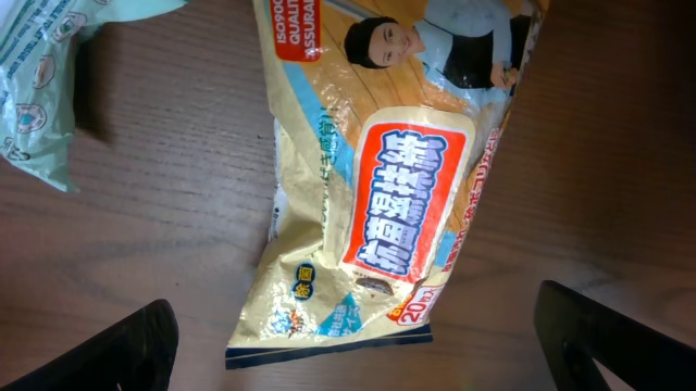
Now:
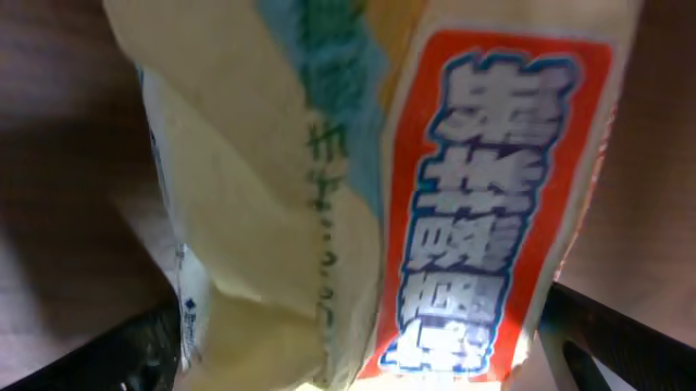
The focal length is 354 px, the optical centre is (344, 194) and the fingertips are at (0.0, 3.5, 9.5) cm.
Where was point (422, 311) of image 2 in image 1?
[378, 236]
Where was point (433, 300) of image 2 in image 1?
[383, 232]
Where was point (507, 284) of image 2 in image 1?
[418, 232]
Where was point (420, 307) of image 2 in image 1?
[377, 235]
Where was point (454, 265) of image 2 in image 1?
[393, 217]
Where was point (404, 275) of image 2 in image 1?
[368, 215]
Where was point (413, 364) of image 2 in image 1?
[372, 262]
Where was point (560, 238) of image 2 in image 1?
[444, 216]
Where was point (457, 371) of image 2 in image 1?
[392, 272]
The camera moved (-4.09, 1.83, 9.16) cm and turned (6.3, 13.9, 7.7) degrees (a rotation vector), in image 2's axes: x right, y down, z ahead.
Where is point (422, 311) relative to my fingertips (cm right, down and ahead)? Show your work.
In image 1: (378, 236)
Lens distortion: small
With the camera's turn undone = (378, 236) rotated by (-6.3, -13.9, -7.7) degrees = (300, 277)
Parallax in x = 300 - 422 = -122 px
Pixels from centre = 300 - 344 = -44 px
Depth = (focal length * move right - pixels from centre * move ahead) / parallax = (354 * (-4.09) - (-44) * 9.16) / (-122) = (-1447.86 - (-403.04)) / (-122) = -1044.82 / (-122) = 8.6 cm
Right of the camera = (x - centre x) * depth / focal length = (422 - 344) * 8.6 / 354 = 1.9 cm
Down from the camera = (y - centre y) * depth / focal length = (311 - 194) * 8.6 / 354 = 2.8 cm
Offset = (right, down, depth) - fingertips = (1.9, 2.8, 8.6) - (0.0, 3.5, 9.5) = (1.9, -0.7, -0.9) cm
Between the fingers? yes
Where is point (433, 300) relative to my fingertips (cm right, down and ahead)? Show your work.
In image 1: (383, 232)
Lens distortion: small
With the camera's turn undone = (383, 232) rotated by (-6.3, -13.9, -7.7) degrees = (304, 272)
Parallax in x = 304 - 433 = -129 px
Pixels from centre = 304 - 344 = -40 px
Depth = (focal length * move right - pixels from centre * move ahead) / parallax = (354 * (-4.09) - (-40) * 9.16) / (-129) = (-1447.86 - (-366.4)) / (-129) = -1081.46 / (-129) = 8.4 cm
Right of the camera = (x - centre x) * depth / focal length = (433 - 344) * 8.4 / 354 = 2.1 cm
Down from the camera = (y - centre y) * depth / focal length = (300 - 194) * 8.4 / 354 = 2.5 cm
Offset = (right, down, depth) - fingertips = (2.1, 2.5, 8.4) - (0.0, 3.5, 9.5) = (2.1, -1.0, -1.1) cm
Between the fingers? maybe
